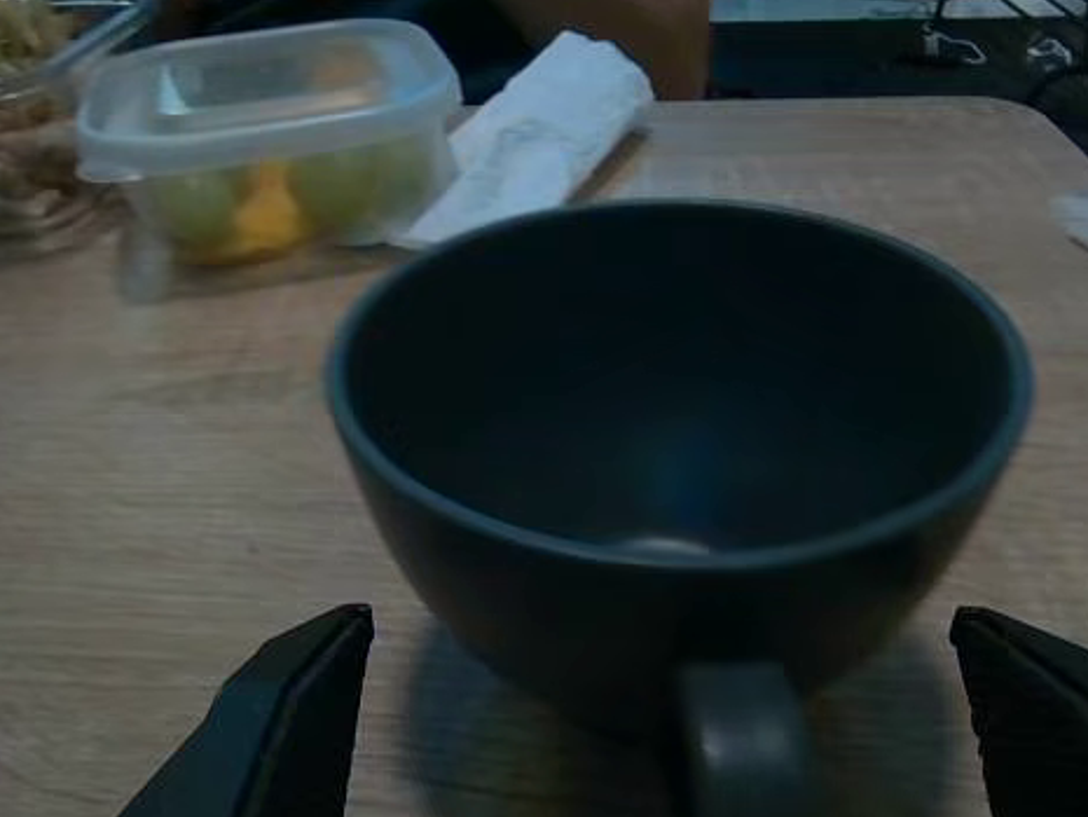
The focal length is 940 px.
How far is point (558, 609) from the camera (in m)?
0.109
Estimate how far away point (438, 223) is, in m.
0.308
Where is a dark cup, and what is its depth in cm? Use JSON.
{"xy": [677, 422], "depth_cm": 18.3}
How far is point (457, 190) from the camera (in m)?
0.316
